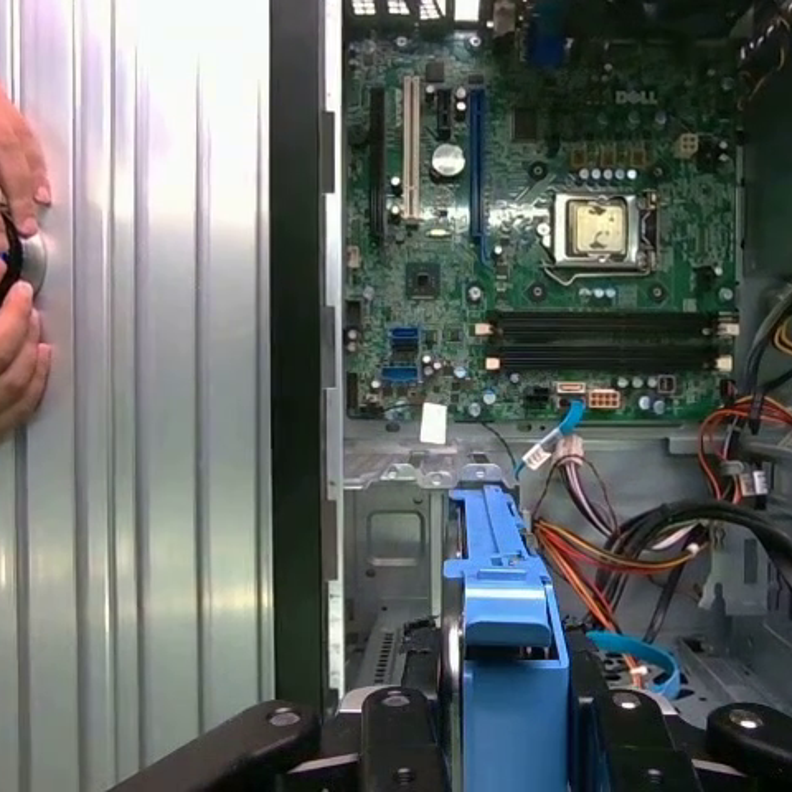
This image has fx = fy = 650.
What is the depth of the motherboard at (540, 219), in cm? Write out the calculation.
Physical span ≈ 22.8 cm
Edge pixels: (539, 417), (542, 53)
Span in the image = √((542 − 539)² + (417 − 53)²) = 364 px
Distance from the camera = focal length × physical span ÷ span in the image = 650 × 22.8 ÷ 364 = 40.7 cm
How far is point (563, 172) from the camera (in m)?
0.409
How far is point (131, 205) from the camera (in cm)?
42.3
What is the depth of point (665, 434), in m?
0.423
